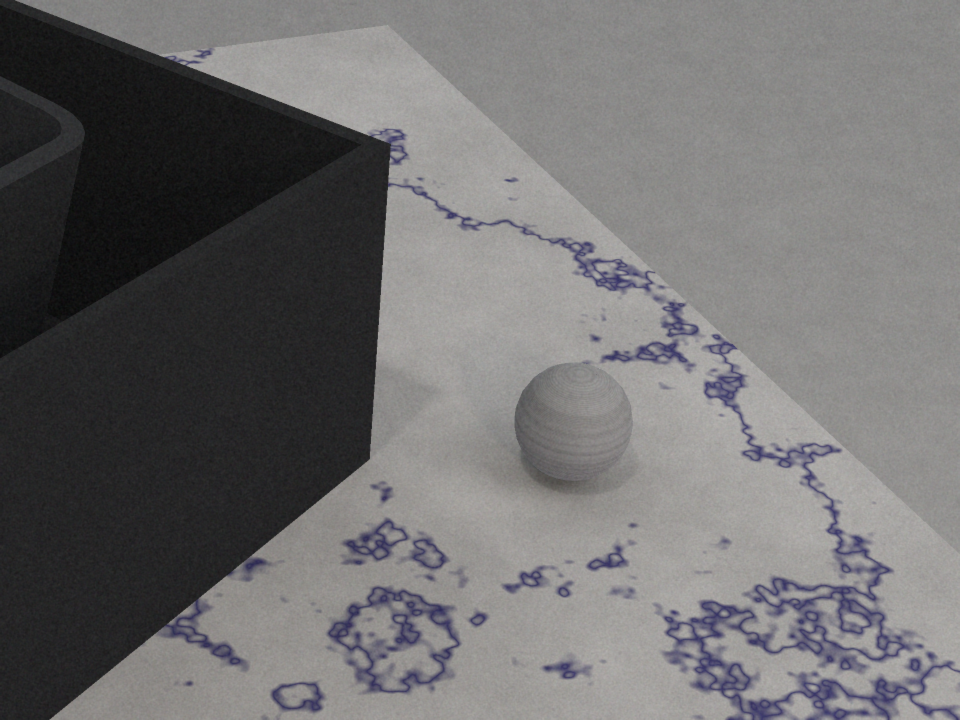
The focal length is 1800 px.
Query: In terms of distance to the camera, which is greater: point 470,716 or point 138,36?
Result: point 138,36
Query: From the camera's viewpoint, is point 810,184 closer in than the ball at 573,421? Answer yes or no.
Result: no
Query: Between point 66,286 and point 326,659, which is further from where the shot was taken?
Result: point 66,286
Query: Depth-wise, which is further back, point 630,245 or point 184,171?
Result: point 630,245
